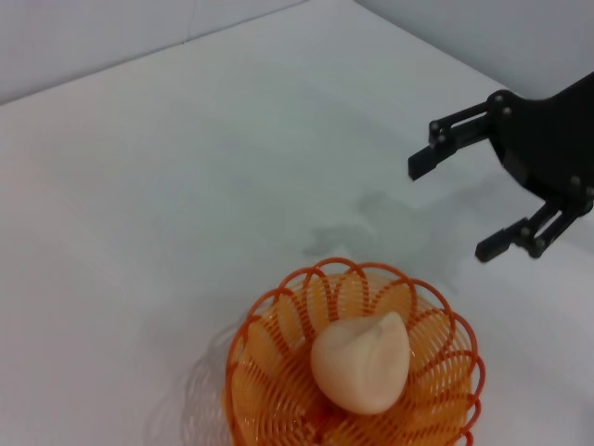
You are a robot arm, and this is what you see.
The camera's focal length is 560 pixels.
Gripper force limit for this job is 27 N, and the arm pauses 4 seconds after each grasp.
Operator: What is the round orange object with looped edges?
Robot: A basket
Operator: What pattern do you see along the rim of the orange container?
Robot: The rim has a row of repeating, overlapping loops.
Operator: Which is nearer to us in this shot, the surface at (493, 365) or the surface at (106, 366)? Format: JSON
Robot: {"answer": "surface at (106, 366)"}
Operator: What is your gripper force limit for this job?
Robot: 27 N
Operator: Compute the depth of the basket at (278, 381) in camera coordinates. I need it in inches. Format: JSON
Robot: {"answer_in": 15.0}
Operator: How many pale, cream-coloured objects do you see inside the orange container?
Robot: One
